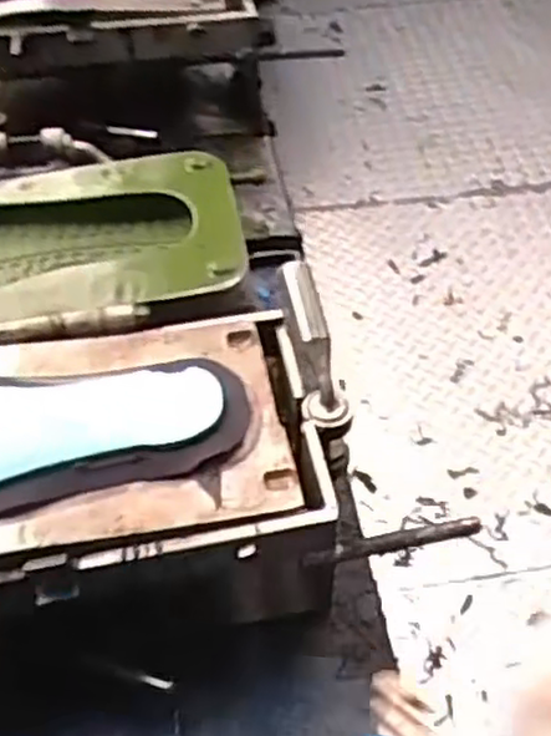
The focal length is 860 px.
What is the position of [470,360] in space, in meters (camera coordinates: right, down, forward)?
(0.428, -0.015, 1.868)

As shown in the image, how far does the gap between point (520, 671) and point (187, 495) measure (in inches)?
38.64

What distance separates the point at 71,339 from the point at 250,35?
60.3 centimetres

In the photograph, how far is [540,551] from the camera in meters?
1.493

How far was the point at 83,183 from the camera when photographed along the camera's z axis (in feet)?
2.568

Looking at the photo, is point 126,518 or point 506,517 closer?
point 126,518

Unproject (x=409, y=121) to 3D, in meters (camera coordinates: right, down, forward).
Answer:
(0.417, -0.758, 2.705)

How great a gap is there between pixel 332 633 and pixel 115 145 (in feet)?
2.355

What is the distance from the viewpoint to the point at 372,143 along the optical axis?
8.620 ft

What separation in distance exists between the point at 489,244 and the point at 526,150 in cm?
53.0

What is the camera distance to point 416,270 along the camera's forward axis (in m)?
2.120

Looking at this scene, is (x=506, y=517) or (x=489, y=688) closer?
(x=489, y=688)

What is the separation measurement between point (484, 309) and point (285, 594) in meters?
1.460

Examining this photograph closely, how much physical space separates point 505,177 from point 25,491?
2.191m

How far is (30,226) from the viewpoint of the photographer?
30.52 inches

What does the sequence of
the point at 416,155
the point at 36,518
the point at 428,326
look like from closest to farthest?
the point at 36,518, the point at 428,326, the point at 416,155

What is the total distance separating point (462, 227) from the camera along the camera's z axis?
2251mm

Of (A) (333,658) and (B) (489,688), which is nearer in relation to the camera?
(A) (333,658)

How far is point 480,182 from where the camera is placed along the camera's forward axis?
2441 mm

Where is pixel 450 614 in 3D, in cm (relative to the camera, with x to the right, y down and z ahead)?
(29.5, 41.4, 140.2)

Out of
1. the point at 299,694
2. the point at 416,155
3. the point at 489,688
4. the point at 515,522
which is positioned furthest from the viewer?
the point at 416,155

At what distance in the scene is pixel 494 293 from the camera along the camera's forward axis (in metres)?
2.040

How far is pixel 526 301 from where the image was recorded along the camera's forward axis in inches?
79.27
